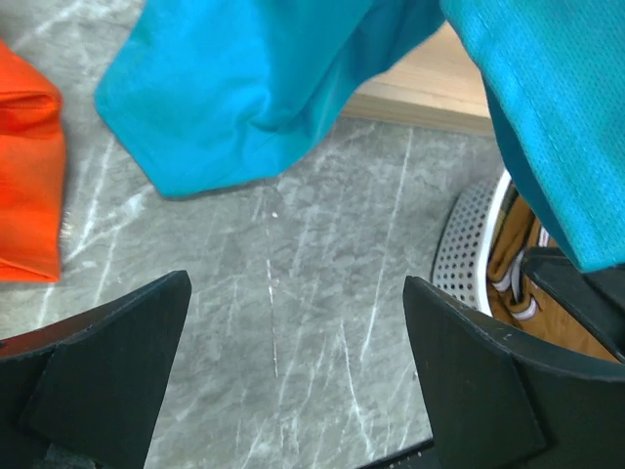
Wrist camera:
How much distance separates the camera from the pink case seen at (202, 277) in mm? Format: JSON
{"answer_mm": null}
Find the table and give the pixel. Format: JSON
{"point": [293, 322]}
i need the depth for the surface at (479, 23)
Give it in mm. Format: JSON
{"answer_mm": 129}
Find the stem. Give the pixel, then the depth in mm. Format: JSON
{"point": null, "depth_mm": null}
